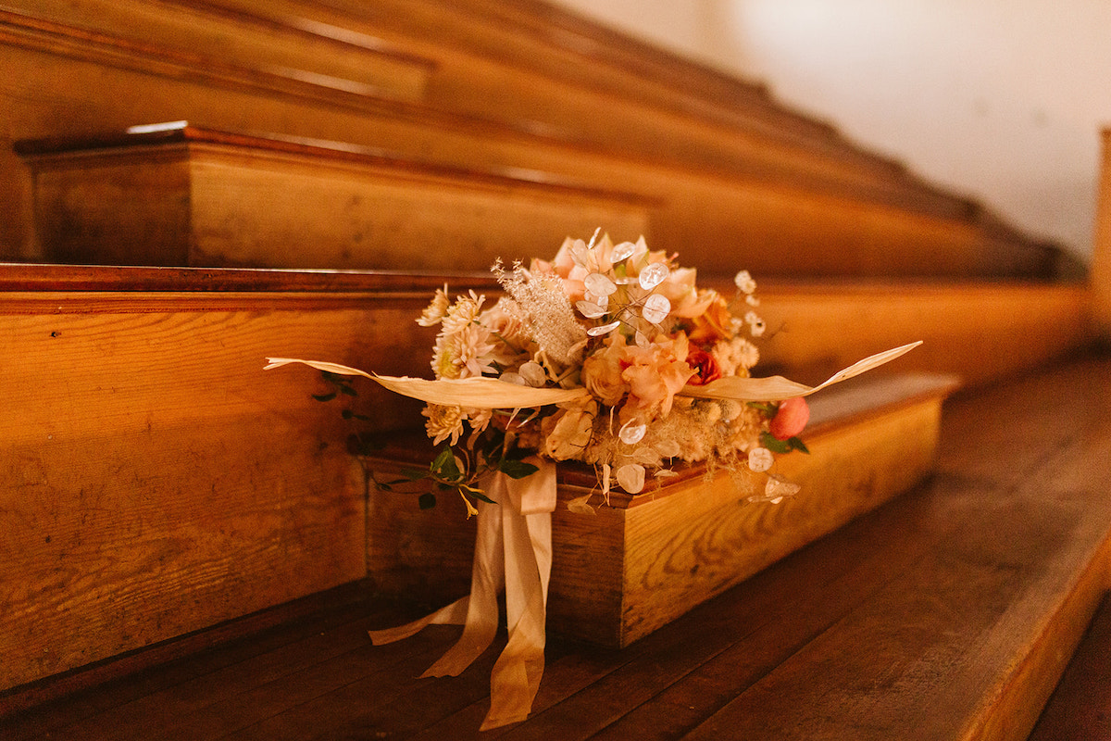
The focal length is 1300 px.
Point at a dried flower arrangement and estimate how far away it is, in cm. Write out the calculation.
Pixel: (601, 374)
Edges: (268, 366), (907, 348)
Span in pixels = sqrt((907 - 268)**2 + (366 - 348)**2) = 639 px
Real span ~ 45.8 cm
Depth = focal length * real span / span in pixels = 1300 * 45.8 / 639 = 93.2 cm
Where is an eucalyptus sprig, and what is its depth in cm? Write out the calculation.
Pixel: (443, 462)
Edges: (312, 395), (532, 473)
Span in pixels = sqrt((532 - 312)**2 + (473 - 395)**2) = 233 px
Real span ~ 16.9 cm
Depth = focal length * real span / span in pixels = 1300 * 16.9 / 233 = 94.3 cm
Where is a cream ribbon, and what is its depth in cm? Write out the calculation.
Pixel: (523, 584)
Edges: (481, 729), (532, 458)
Span in pixels = sqrt((532 - 481)**2 + (729 - 458)**2) = 276 px
Real span ~ 20.2 cm
Depth = focal length * real span / span in pixels = 1300 * 20.2 / 276 = 95.1 cm
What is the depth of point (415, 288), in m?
1.060
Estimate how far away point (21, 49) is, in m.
1.112
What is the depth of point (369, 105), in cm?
135.3
